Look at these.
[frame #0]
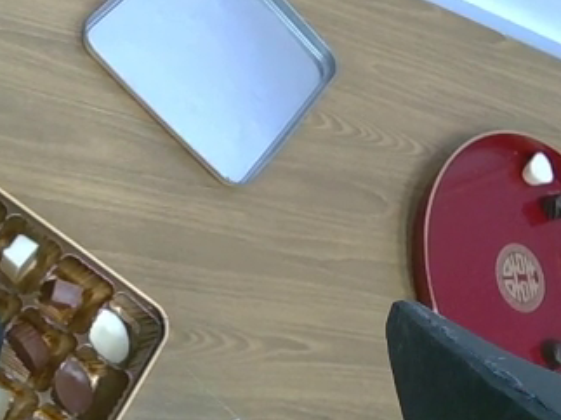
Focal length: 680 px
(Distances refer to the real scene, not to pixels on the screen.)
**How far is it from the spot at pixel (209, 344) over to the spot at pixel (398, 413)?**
roughly 19.4 cm

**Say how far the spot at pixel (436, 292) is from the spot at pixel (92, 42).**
roughly 38.5 cm

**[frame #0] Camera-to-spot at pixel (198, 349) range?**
roughly 52.0 cm

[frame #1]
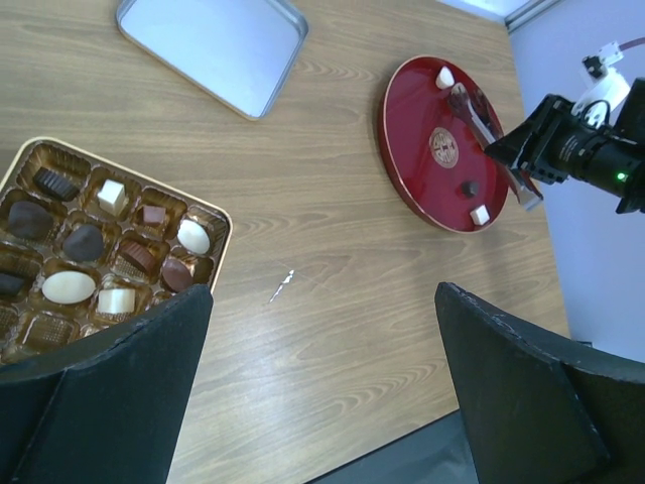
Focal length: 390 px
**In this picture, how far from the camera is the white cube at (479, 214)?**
roughly 66.5 cm

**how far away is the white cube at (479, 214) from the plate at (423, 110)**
roughly 19.8 cm

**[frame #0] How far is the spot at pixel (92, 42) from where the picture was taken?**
roughly 53.1 cm

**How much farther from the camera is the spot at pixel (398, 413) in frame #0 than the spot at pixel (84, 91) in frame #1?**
21.9 cm

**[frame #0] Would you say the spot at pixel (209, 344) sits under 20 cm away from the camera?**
no

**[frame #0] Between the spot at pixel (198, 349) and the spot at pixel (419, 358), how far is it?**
roughly 40.5 cm

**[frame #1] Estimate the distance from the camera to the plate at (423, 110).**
roughly 65.1 cm

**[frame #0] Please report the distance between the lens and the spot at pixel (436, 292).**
roughly 65.9 cm

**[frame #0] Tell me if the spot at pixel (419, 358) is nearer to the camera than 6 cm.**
no

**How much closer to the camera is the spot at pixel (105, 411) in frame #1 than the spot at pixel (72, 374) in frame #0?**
34.9 cm

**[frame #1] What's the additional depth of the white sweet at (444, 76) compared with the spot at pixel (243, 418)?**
roughly 24.6 cm

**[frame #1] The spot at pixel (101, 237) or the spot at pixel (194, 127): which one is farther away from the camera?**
the spot at pixel (194, 127)

